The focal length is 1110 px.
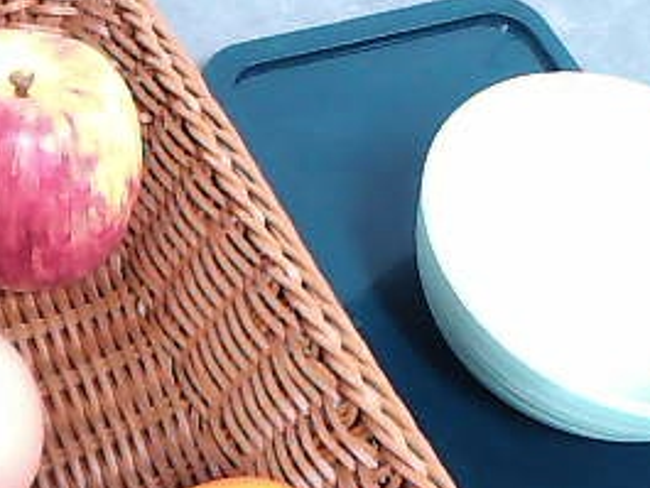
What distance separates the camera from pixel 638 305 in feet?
1.366

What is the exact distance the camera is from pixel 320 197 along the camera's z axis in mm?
422

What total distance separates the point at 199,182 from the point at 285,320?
0.055 meters

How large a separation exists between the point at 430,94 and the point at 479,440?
0.158 meters

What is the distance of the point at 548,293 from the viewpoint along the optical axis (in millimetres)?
416

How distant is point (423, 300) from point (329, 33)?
0.128 m

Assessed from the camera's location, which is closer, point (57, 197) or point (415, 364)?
point (57, 197)

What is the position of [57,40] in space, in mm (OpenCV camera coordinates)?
(-80, -60, 337)

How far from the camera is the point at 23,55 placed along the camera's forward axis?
324 mm

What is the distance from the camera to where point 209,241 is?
1.121ft

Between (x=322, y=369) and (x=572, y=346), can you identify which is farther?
(x=572, y=346)

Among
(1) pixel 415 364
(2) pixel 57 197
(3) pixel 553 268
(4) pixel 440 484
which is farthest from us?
(3) pixel 553 268

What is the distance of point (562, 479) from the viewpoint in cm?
37.4

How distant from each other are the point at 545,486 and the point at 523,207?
107 mm

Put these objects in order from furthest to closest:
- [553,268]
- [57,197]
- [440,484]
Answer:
[553,268] > [57,197] > [440,484]

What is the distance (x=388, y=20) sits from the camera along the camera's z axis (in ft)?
1.582

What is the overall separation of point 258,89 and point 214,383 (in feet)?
0.487

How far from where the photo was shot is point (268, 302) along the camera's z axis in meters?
0.323

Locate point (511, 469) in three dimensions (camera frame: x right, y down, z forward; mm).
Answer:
(63, 76, 372)

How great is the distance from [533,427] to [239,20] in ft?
0.680

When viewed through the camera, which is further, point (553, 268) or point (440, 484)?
point (553, 268)

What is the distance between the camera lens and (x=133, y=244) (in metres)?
0.366

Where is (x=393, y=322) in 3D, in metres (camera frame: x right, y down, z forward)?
(0.024, 0.028, 0.396)
